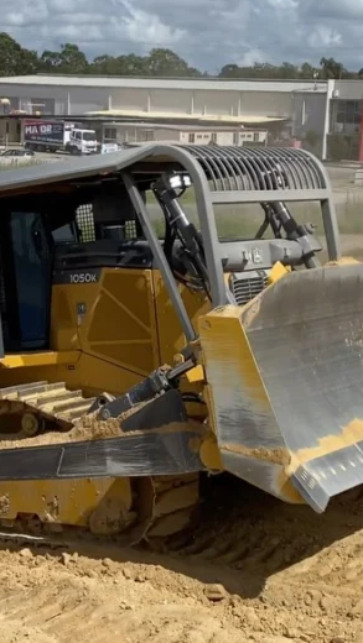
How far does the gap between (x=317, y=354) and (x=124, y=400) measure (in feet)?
3.63

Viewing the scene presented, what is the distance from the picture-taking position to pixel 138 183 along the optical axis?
263 inches

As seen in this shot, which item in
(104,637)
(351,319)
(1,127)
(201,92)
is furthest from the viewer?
(1,127)

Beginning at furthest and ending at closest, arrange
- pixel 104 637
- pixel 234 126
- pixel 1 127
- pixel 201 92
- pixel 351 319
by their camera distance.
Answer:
pixel 1 127
pixel 201 92
pixel 234 126
pixel 351 319
pixel 104 637

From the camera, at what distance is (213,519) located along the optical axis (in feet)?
22.2

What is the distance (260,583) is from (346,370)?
1274mm

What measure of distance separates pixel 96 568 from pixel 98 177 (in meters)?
2.33

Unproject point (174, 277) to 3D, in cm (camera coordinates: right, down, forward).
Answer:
(-5, -26, 642)

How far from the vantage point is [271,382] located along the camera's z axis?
559 centimetres

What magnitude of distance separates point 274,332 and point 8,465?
1925 millimetres

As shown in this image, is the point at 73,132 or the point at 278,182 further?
the point at 73,132

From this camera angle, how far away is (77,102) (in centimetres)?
6559

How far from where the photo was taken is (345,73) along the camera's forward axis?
64385 millimetres

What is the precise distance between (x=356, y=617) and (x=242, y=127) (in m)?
32.5

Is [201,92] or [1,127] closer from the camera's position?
[201,92]

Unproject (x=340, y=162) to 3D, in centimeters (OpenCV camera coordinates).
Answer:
(491, -494, 3443)

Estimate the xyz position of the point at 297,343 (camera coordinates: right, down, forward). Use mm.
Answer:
(616, 116, 5848)

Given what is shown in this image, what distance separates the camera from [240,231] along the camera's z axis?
6.89m

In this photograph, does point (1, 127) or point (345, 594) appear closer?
point (345, 594)

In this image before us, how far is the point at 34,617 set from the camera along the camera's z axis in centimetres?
565

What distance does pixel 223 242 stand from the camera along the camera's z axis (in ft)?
20.5

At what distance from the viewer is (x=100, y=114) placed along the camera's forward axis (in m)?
57.8

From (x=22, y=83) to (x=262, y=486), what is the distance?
71.1m
